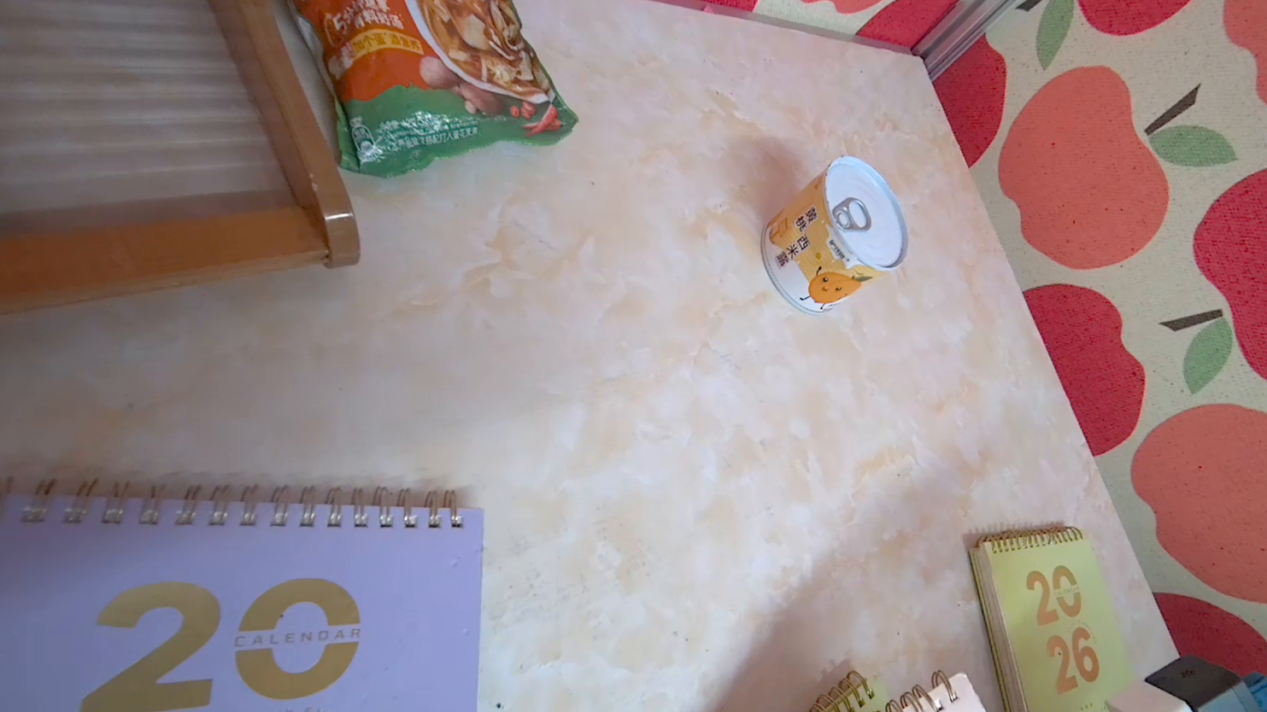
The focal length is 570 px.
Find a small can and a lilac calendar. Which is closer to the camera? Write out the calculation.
Small can: pixel (837, 237), depth ≈ 34.6 cm
Lilac calendar: pixel (149, 664), depth ≈ 17.5 cm
Depths: 17.5 < 34.6
Closer to the camera: lilac calendar
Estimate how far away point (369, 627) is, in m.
0.208
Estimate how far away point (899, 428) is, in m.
0.420
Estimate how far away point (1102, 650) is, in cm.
45.4
